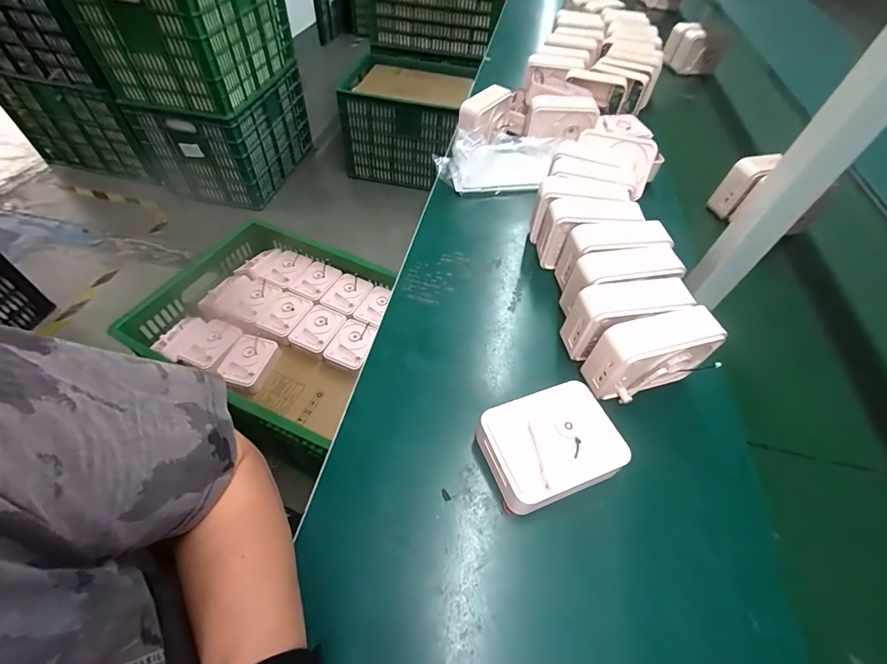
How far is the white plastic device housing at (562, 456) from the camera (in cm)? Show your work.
Edges: (490, 470), (610, 419)
Real size ≈ 13.3 cm
Apparent size = √((610 - 490)² + (470 - 419)²) = 130 px
Focal length ≈ 390 px
Depth = focal length · real size / apparent size = 390 · 13.3 / 130 = 39.9 cm
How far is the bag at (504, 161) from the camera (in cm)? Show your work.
Edges: (432, 157), (550, 166)
Real size ≈ 21.2 cm
Apparent size = √((550 - 432)² + (166 - 157)²) = 118 px
Depth = focal length · real size / apparent size = 390 · 21.2 / 118 = 70.1 cm
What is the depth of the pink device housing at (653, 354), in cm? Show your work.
Edges: (585, 381), (718, 321)
Real size ≈ 16.4 cm
Apparent size = √((718 - 585)² + (381 - 321)²) = 146 px
Depth = focal length · real size / apparent size = 390 · 16.4 / 146 = 43.8 cm
